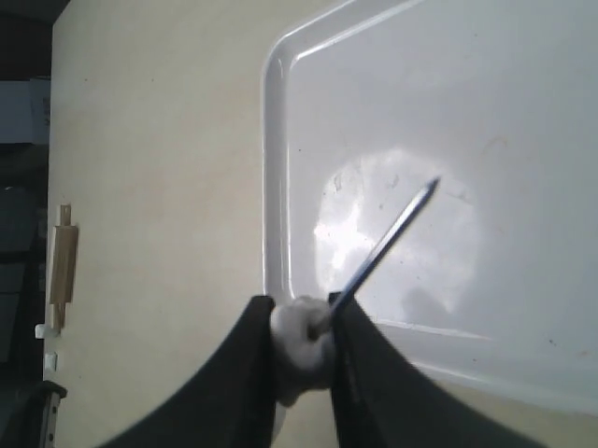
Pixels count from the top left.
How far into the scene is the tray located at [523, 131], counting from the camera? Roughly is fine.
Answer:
approx. 0.18 m
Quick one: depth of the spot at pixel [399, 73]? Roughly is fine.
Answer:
approx. 0.23 m
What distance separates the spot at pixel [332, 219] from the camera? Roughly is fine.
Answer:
approx. 0.27 m
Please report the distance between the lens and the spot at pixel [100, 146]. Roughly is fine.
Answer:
approx. 0.61 m
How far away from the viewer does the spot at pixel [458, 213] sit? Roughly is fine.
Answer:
approx. 0.21 m
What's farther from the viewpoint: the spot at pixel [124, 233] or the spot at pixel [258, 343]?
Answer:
the spot at pixel [124, 233]
